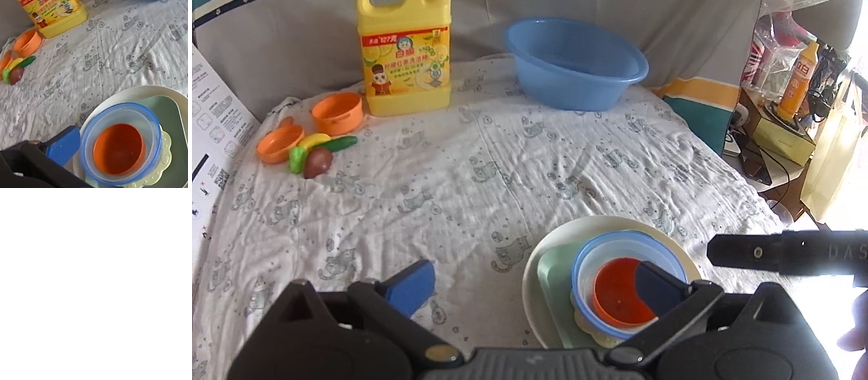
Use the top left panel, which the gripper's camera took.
5 inches — is the green square plate at (178, 132) closer than that to the camera? (yes/no)
no

Checking: how far is pixel (122, 96) from my camera right now? No need to be exact. Tell me briefly.
Approximately 13 inches.

Need the closer of pixel (153, 67) and pixel (120, 159) to the camera. Tell me briefly.
Going with pixel (120, 159).

Would you say pixel (71, 32) sits under 14 inches away from the camera? (yes/no)
no

depth of pixel (78, 117) relative to pixel (141, 117), how much more
No need to be exact. Tell me briefly.
by 5 inches

